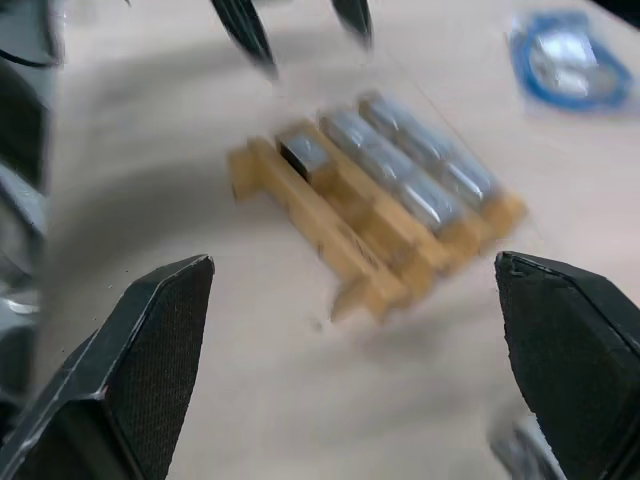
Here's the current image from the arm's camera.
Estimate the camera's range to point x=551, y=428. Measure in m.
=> 0.074
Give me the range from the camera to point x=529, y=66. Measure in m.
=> 0.448
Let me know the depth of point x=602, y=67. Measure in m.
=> 0.433
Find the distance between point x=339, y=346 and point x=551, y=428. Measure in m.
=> 0.195
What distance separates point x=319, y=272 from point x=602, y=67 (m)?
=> 0.407
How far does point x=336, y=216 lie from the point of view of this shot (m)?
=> 0.286
